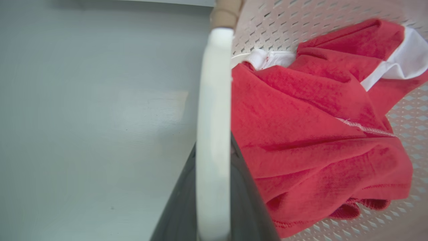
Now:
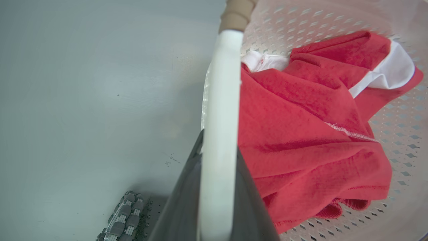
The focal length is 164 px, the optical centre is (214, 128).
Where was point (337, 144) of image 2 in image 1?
moved
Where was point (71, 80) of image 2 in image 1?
[38, 218]
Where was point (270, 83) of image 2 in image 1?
moved
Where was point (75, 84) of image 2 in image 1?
[45, 222]
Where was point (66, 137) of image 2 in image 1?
out of view
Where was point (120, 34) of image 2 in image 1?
[113, 136]
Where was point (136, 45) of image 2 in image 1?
[140, 150]
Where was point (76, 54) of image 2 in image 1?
[41, 178]
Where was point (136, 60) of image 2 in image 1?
[141, 175]
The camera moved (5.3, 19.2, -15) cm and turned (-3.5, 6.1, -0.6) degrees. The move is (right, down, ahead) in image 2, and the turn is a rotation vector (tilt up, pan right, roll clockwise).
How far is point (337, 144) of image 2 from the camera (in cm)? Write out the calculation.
Match in image 1: it moved, so can't triangulate
Depth by eye ≈ 14.6 cm
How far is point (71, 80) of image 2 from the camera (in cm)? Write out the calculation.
Match in image 1: (38, 218)
Lens distortion: too large to triangulate
Depth by eye ≈ 31.4 cm
